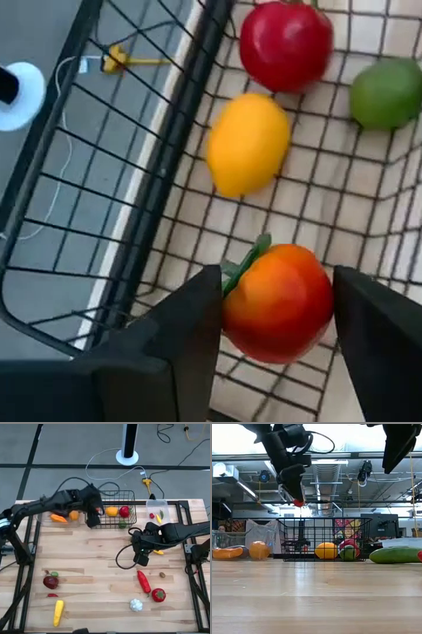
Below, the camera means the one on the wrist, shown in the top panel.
Which sits closer to the camera, the small red-orange tomato at (278, 300) or the yellow-orange fruit at (246, 143), in this frame?
Answer:
The small red-orange tomato.
Measure the width of the small red-orange tomato at (278, 300) from the image. Give it in cm. Round it.
Answer:
3 cm.
How broad is the yellow-orange fruit at (246, 143) (cm)? Round it.
Answer:
6 cm.
